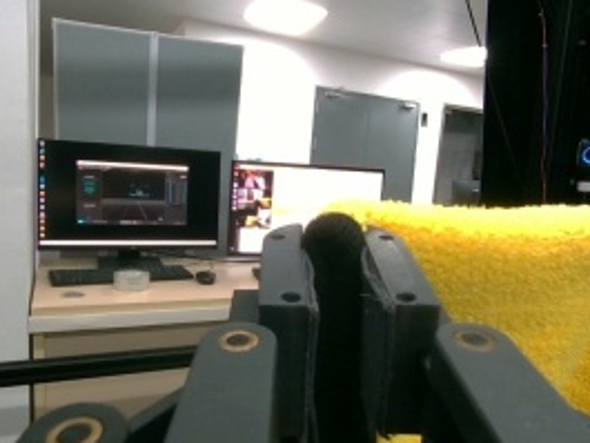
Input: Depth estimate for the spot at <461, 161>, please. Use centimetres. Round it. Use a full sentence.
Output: The camera sees the spot at <461, 161> at a depth of 666 centimetres.
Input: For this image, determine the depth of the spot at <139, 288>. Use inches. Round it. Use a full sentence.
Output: The spot at <139, 288> has a depth from the camera of 55 inches.
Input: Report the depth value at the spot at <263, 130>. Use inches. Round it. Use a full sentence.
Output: The spot at <263, 130> lies at roughly 194 inches from the camera.
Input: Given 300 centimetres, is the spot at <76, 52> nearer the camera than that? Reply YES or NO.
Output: YES.
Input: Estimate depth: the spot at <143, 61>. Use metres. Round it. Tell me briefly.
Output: The spot at <143, 61> is at a depth of 1.82 metres.
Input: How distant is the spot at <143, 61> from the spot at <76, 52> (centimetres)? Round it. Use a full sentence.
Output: The segment joining the spot at <76, 52> and the spot at <143, 61> has a length of 23 centimetres.
